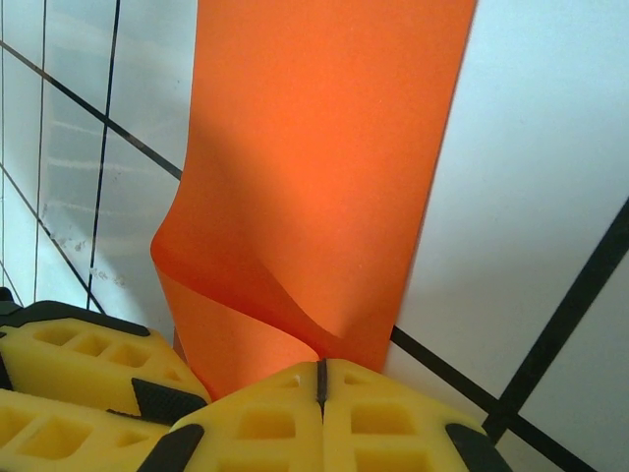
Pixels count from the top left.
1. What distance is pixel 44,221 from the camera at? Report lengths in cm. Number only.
26.8
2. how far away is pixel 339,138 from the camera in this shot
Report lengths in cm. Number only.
9.4
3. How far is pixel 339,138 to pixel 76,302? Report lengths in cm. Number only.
22.3
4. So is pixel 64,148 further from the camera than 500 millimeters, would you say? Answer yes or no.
No
